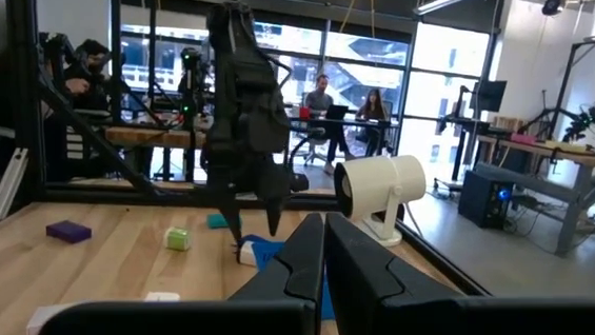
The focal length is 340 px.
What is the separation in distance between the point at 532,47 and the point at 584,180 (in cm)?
198.0

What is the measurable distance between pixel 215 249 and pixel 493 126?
378.4 cm

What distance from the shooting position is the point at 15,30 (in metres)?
0.608

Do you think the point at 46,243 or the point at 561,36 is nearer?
the point at 46,243

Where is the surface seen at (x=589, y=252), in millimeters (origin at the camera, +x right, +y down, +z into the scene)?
(2395, 696, 2765)

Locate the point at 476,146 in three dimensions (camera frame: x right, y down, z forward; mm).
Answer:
(1899, -218, 3613)

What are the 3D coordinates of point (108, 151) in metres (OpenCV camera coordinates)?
(-0.381, -0.033, 0.688)

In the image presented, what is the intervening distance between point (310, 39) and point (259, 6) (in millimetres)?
697

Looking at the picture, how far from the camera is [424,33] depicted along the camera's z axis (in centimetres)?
423.6

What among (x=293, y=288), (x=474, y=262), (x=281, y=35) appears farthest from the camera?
(x=281, y=35)

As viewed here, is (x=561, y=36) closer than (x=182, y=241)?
No

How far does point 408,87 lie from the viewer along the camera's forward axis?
4.350 m

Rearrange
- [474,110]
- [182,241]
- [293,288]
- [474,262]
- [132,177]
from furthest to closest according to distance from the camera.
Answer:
[474,110]
[474,262]
[132,177]
[182,241]
[293,288]

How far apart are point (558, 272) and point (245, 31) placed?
9.190 feet

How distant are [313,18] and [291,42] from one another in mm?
387

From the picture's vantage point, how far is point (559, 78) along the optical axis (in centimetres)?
377.3

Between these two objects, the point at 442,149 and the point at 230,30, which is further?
the point at 442,149

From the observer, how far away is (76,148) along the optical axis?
5.329ft

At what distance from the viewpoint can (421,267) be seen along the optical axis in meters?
0.578

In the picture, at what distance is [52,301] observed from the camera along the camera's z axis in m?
0.393

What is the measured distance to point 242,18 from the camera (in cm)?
56.4

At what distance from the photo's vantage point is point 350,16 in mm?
4164

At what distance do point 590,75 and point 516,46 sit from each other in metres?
0.817
